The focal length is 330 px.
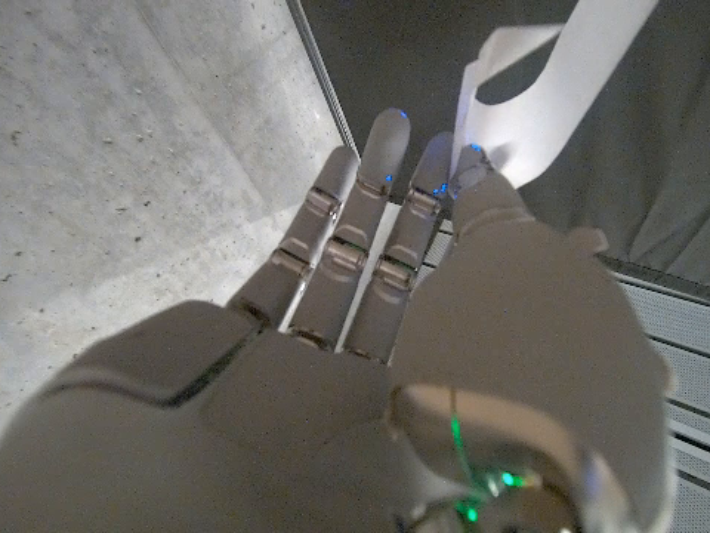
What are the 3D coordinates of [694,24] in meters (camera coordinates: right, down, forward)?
(0.348, -0.229, 0.312)

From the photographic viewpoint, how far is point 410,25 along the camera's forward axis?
0.50 meters

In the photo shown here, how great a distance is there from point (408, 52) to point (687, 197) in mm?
458

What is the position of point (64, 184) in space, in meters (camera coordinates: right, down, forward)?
(-0.385, -0.100, 0.483)

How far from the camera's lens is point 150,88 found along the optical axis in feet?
1.76

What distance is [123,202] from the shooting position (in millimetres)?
545

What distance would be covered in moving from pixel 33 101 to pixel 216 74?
0.25 metres

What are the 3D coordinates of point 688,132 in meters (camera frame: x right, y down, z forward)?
(0.414, -0.154, 0.374)

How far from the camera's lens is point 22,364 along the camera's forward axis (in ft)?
1.62

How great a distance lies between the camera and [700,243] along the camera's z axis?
0.46 metres

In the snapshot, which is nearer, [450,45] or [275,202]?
[450,45]

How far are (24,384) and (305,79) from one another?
697 millimetres

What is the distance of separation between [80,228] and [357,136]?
524 millimetres

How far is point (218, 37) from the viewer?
595 millimetres

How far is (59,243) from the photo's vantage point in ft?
1.62

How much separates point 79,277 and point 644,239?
88.8 centimetres

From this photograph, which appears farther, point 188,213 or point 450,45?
point 188,213

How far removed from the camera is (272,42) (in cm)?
68.1

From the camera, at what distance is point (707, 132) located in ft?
1.19

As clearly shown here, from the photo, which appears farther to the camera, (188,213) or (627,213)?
(188,213)

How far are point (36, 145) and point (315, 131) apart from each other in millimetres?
515

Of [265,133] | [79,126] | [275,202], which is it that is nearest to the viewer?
[79,126]

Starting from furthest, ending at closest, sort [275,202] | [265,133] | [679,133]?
[275,202]
[265,133]
[679,133]
